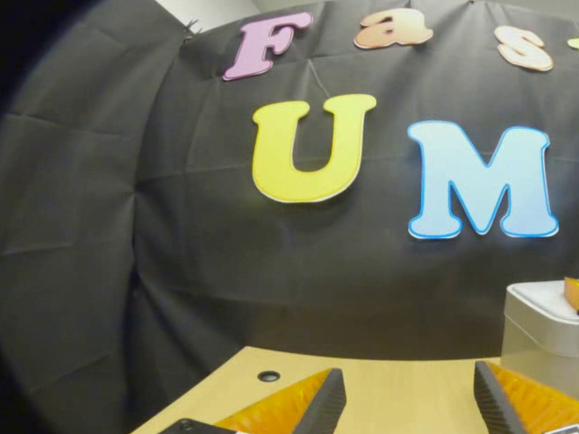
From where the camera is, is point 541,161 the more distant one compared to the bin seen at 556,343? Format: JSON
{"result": true}
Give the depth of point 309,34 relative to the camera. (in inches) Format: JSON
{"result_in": 35.6}
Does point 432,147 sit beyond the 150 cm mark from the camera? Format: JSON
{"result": false}
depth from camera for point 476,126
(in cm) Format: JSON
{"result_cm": 65.0}
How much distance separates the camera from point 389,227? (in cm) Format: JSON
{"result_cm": 71.6}
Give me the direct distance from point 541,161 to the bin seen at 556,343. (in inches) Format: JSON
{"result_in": 25.5}
